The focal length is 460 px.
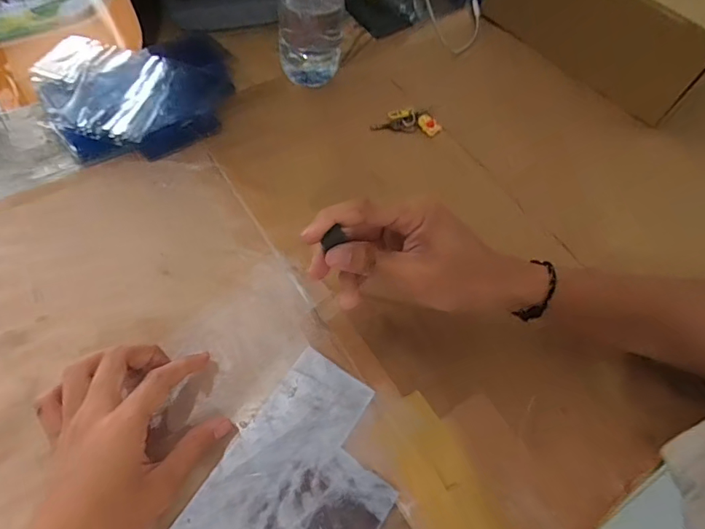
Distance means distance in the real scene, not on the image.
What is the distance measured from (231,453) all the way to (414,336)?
15.8cm

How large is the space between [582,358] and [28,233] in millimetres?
458

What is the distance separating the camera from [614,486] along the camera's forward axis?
330 millimetres

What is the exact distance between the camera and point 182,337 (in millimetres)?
338

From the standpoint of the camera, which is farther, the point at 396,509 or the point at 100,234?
the point at 100,234

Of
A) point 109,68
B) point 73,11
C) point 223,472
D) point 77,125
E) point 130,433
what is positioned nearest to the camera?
point 130,433

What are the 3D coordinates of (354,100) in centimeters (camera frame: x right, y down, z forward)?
(0.1, -17.9, 50.2)

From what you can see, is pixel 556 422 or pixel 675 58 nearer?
pixel 556 422

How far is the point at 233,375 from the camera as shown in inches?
12.91

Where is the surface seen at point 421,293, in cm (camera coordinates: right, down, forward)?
(4.3, 1.8, 29.2)

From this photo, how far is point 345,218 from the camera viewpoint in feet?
0.910

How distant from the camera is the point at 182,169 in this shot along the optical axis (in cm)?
41.9

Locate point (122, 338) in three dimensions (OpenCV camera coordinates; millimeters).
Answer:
(-172, 55, 330)

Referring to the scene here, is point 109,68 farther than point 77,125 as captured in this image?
Yes

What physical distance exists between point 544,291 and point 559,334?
2.87 inches

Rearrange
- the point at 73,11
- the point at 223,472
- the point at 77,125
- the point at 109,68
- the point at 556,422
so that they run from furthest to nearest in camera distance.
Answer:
the point at 73,11 > the point at 109,68 > the point at 77,125 > the point at 556,422 > the point at 223,472

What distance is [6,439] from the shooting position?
0.951 ft

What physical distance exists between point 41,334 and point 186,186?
16.9 cm

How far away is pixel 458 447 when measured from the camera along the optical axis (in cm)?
32.5

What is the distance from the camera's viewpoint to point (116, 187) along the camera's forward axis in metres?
0.401

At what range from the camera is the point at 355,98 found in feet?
1.651

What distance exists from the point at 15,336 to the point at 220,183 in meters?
0.202

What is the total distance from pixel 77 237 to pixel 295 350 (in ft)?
0.690
